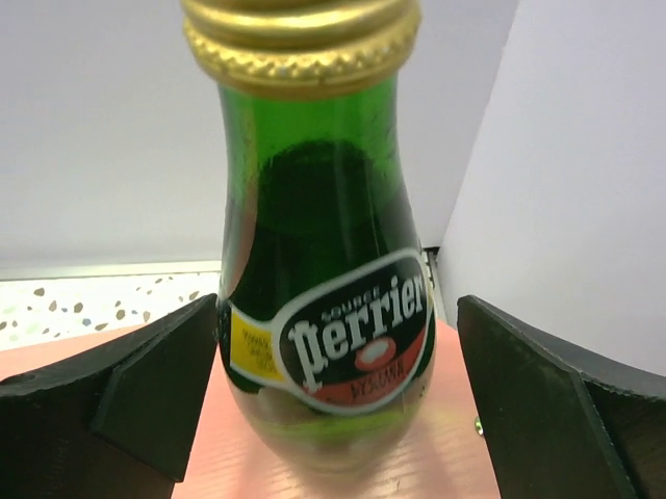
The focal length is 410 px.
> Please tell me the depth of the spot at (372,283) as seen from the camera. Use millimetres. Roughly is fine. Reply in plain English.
Relative to the camera, the spot at (372,283) sits at a depth of 75 millimetres.
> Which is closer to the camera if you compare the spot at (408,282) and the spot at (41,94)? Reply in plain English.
When the spot at (408,282) and the spot at (41,94) are compared by distance to the camera, the closer is the spot at (408,282).
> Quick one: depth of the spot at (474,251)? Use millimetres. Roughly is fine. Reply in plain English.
Along the camera's viewing axis, the spot at (474,251) is 559 millimetres out.
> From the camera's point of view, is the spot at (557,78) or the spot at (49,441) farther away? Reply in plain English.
Of the spot at (49,441) and the spot at (557,78), the one with the larger depth is the spot at (557,78).
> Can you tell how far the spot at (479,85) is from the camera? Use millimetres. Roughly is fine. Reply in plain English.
As far as I can tell, the spot at (479,85) is 456 millimetres from the camera.
